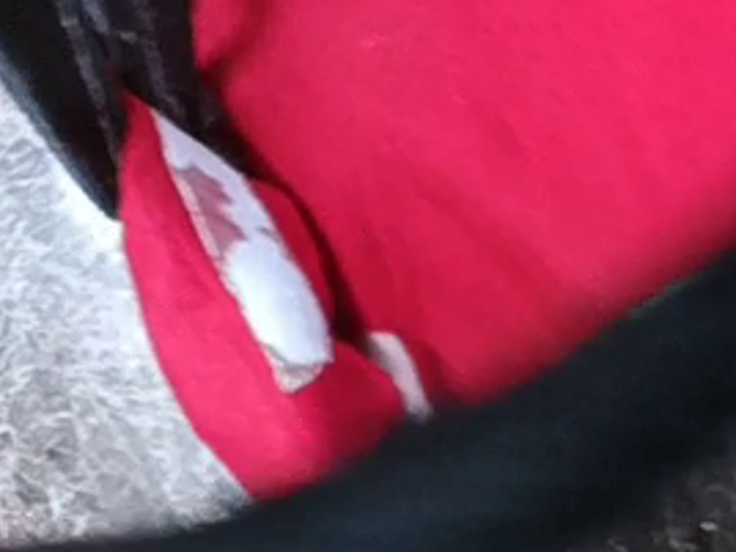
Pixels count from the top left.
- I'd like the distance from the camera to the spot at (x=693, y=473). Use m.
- 0.112 m.
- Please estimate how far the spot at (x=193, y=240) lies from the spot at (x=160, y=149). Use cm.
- 1.3 cm.
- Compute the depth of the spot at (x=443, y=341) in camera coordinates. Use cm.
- 11.7 cm.
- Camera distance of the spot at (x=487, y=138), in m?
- 0.117 m.
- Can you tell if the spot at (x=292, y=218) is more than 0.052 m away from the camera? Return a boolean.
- True
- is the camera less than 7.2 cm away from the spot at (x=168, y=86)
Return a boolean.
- False
